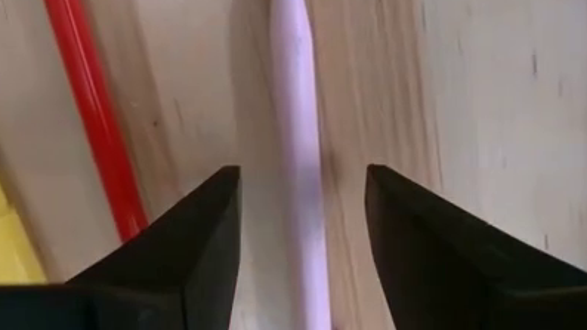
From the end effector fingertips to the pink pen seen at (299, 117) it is 16 millimeters.
